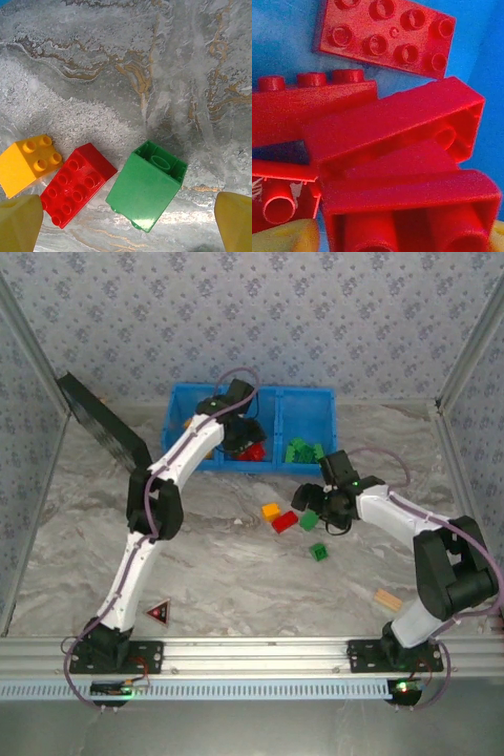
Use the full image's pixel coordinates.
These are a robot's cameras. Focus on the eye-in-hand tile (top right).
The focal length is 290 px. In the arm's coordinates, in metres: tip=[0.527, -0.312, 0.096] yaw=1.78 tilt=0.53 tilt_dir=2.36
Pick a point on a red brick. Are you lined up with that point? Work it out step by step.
Red brick: pixel (406, 206)
Going straight down, the gripper lands at: (392, 233)
Error right in the picture ~ -0.011 m, after correcting for the viewing angle (in raw pixels, the point is right of the landing spot)
Error up in the picture ~ 0.023 m
Picture right, in the arm's axes = (cos(yaw), sin(yaw)) = (cos(1.78), sin(1.78)) = (-0.208, 0.978)
Picture up, in the arm's axes = (-sin(yaw), cos(yaw)) = (-0.978, -0.208)
Move = error right * picture right + error up * picture up = -0.011 * (-0.208, 0.978) + 0.023 * (-0.978, -0.208) = (-0.020, -0.016) m
Goal = tip + move = (0.527, -0.312) + (-0.020, -0.016) = (0.507, -0.328) m
Length of the move = sqrt((-0.020)**2 + (-0.016)**2) = 0.026 m
Lined up (within 0.02 m)? 0.026 >= 0.02, so no
